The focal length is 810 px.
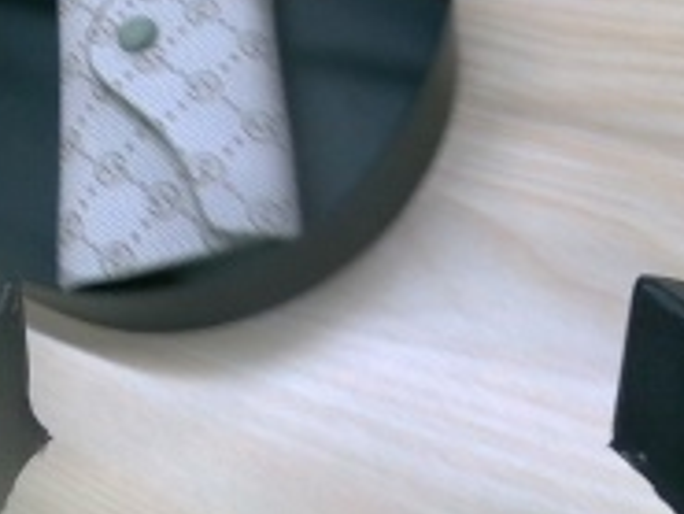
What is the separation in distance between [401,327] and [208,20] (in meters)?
0.091

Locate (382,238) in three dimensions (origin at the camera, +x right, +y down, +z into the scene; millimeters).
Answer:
(10, -5, 202)

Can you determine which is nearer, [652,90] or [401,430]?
[401,430]

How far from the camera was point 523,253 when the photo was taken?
194 mm

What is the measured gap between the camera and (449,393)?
184 millimetres

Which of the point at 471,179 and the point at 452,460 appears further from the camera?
the point at 471,179

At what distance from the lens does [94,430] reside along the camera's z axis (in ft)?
0.641

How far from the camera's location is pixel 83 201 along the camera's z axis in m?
0.196

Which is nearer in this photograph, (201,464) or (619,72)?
(201,464)

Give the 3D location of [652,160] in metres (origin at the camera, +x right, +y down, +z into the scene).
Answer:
(0.072, -0.022, 0.198)

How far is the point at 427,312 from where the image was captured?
193 mm

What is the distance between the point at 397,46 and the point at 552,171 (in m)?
0.054

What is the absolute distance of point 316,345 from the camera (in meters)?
0.194

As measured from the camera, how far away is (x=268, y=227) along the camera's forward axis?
18.3 centimetres

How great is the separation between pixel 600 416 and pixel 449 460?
3.3 cm

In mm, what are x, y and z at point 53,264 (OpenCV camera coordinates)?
(-80, 2, 215)

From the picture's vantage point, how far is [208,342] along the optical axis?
200 millimetres

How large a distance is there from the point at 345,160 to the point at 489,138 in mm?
36

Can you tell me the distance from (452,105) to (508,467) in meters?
0.092

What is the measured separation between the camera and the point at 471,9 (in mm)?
225

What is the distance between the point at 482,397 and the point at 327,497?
4.1 centimetres
